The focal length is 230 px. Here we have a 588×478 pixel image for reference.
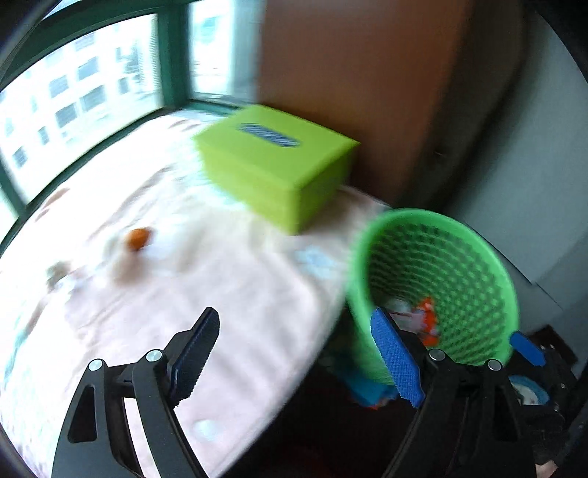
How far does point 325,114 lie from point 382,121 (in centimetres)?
9.1

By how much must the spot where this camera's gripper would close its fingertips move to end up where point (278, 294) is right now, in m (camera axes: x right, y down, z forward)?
(-0.017, 0.015, 0.121)

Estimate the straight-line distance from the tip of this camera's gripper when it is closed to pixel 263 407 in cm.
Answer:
13.0

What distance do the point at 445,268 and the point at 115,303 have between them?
52.7 cm

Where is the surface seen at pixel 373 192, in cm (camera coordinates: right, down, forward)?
(13.7, -9.7, 35.9)

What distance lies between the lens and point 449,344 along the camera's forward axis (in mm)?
325

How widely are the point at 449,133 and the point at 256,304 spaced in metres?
0.604

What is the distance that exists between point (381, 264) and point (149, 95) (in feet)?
2.750

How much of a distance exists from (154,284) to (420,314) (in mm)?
457

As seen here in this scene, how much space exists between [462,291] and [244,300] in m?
0.370

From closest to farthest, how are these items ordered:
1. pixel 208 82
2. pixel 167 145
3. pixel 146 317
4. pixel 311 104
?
pixel 146 317
pixel 311 104
pixel 167 145
pixel 208 82

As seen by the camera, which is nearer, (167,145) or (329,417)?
(329,417)

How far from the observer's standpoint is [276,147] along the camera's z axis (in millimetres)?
268

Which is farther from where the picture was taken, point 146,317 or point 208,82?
point 208,82

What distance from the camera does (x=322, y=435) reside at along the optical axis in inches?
13.07

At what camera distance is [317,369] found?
400 mm

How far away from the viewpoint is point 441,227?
313mm

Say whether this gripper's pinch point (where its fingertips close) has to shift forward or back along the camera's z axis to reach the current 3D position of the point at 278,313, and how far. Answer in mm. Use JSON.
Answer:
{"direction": "forward", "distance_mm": 108}

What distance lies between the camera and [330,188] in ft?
1.013

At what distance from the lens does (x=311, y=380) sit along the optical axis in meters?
0.393

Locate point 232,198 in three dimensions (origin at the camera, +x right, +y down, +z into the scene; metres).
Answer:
(-0.095, -0.081, 0.340)

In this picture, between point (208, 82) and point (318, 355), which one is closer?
point (318, 355)

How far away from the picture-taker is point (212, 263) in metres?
0.268

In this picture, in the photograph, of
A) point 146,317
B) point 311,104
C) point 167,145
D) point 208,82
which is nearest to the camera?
point 146,317

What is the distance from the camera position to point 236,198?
1.096 ft

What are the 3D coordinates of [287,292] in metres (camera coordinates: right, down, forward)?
(-0.007, 0.047, 0.254)

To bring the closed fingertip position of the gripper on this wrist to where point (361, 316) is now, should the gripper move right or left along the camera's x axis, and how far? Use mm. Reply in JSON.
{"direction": "right", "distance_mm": 68}
